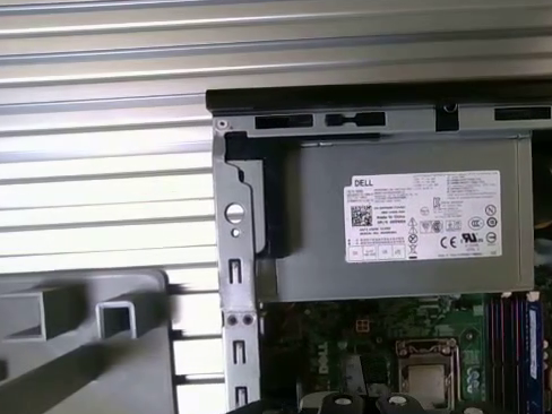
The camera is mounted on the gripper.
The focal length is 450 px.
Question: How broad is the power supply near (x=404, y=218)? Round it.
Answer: ~3 inches

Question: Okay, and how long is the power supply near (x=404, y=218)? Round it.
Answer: ~5 inches

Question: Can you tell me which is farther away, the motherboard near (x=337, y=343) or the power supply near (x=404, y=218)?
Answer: the motherboard

